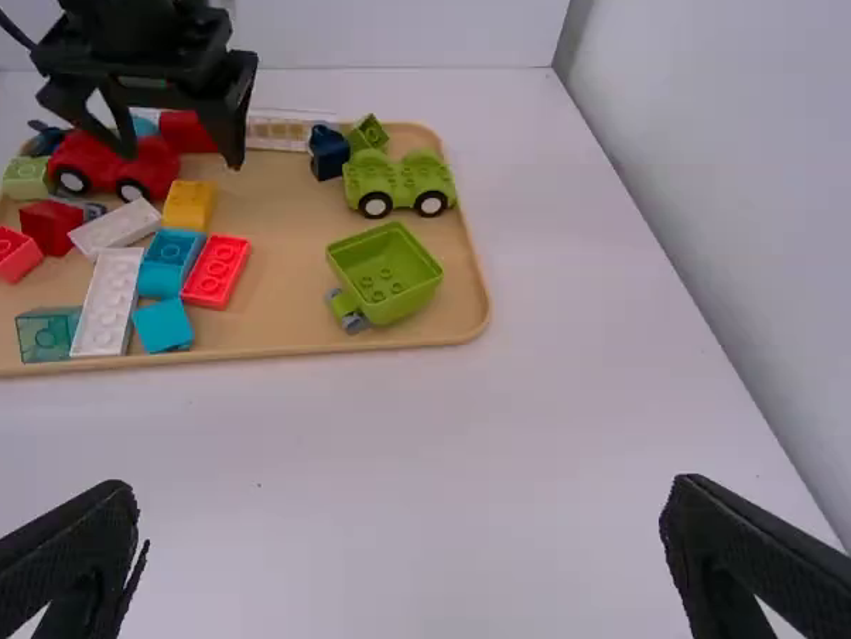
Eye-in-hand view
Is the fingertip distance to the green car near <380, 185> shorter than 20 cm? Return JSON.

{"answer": false}

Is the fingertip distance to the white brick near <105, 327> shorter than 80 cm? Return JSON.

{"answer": true}

